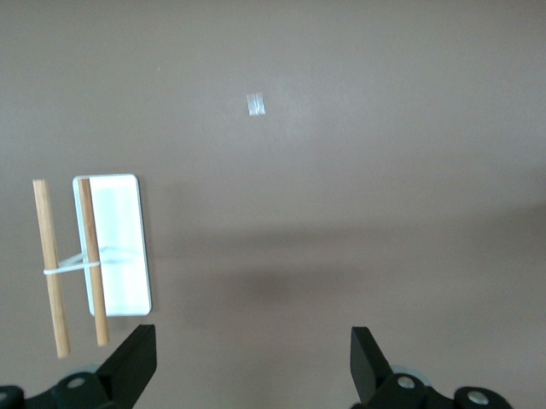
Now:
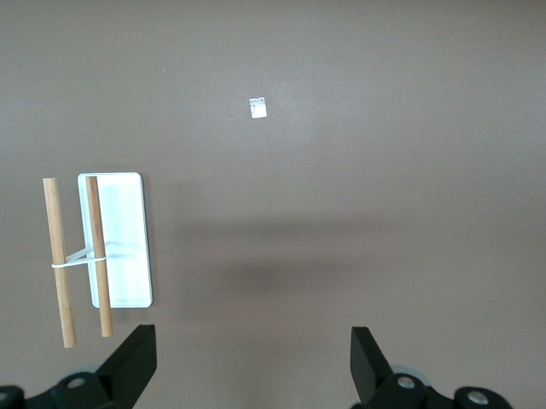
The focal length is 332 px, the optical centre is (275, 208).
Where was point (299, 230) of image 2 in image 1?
[302, 230]
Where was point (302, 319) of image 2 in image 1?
[307, 324]
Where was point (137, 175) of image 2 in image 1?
[133, 177]
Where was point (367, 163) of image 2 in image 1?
[370, 158]
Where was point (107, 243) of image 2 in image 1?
[104, 248]
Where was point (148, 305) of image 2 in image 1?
[146, 312]
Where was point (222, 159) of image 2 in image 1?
[220, 159]
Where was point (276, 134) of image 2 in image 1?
[275, 131]
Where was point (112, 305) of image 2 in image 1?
[108, 313]
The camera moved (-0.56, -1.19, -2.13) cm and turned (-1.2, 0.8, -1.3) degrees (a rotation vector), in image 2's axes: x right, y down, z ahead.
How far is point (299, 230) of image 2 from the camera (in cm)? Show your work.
Match in image 1: (302, 230)
Lens distortion: small
Corrected for the turn = (302, 230) rotated by (1.2, -0.8, 1.3) degrees = (297, 224)
Parallax in y = 224 - 230 = -6 px, too small to triangulate
Depth by eye ≈ 57.1 cm
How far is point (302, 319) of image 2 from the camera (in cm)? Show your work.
Match in image 1: (307, 324)
Lens distortion: small
Corrected for the turn = (307, 324) rotated by (1.2, -0.8, 1.3) degrees = (300, 317)
Parallax in x = 300 - 302 = -2 px, too small to triangulate
Depth by eye ≈ 59.7 cm
